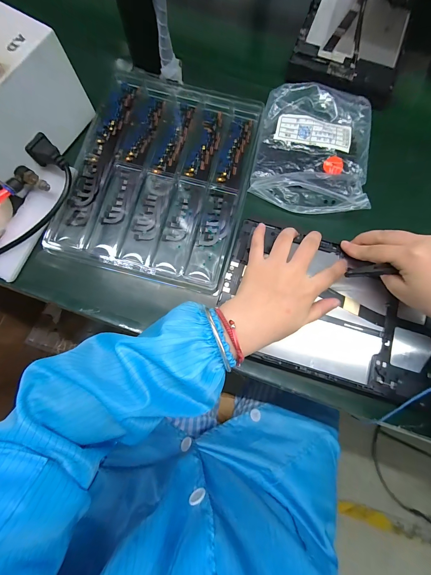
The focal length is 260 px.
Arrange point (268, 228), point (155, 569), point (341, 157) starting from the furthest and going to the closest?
1. point (341, 157)
2. point (268, 228)
3. point (155, 569)

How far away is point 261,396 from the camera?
0.498 metres

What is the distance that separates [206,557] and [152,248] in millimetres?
297

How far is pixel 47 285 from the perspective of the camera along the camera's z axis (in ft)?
1.052

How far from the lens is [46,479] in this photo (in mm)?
185

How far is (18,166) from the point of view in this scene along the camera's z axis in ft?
1.017

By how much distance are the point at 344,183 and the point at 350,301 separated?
15.1 cm

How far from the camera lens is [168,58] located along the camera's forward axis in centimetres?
34.9

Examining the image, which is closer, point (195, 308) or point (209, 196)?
point (195, 308)

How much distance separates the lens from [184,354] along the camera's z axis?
0.212 metres

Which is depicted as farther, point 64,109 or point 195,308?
point 64,109

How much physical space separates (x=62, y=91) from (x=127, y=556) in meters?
0.466

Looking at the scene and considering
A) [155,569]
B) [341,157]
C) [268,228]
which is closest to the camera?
[155,569]

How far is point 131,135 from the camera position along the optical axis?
35.4 centimetres

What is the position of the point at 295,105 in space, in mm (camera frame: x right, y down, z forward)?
(108, -243, 349)

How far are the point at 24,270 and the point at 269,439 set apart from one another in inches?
17.02

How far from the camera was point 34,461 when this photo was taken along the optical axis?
191mm

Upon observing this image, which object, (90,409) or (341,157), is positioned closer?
(90,409)

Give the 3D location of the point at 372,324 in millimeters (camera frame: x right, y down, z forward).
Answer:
(172, 40, 285)

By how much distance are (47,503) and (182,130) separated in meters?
0.413

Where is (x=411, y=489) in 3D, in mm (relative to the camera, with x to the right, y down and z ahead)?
(678, 697, 902)

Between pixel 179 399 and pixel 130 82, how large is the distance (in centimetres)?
42.0

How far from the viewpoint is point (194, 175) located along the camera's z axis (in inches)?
13.58
